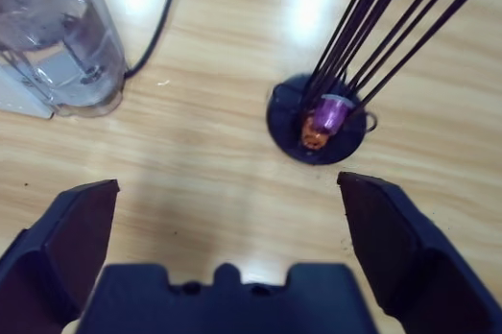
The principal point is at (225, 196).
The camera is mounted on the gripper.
Q: Where is the purple capsule located with respect to the camera? Answer as x, y, z in centimeters, with axes x right, y down, z forward.
A: (9.0, -7.1, 24.8)
